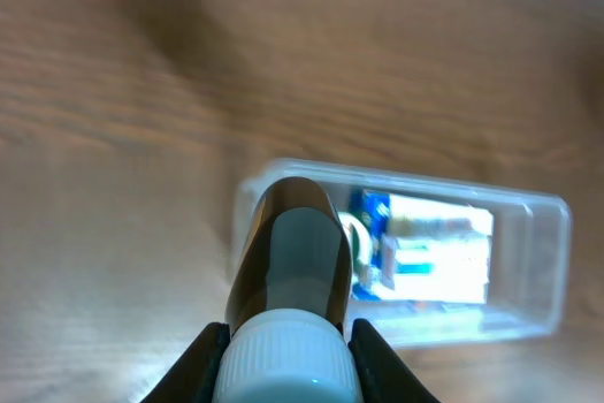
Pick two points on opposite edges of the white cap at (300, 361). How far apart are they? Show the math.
Physical size ≈ 2.7 cm
Edge pixels: (221, 361), (353, 361)
Size in pixels = 353 - 221 = 132 px
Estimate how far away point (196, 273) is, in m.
0.33
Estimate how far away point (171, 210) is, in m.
0.32
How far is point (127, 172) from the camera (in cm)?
30.5
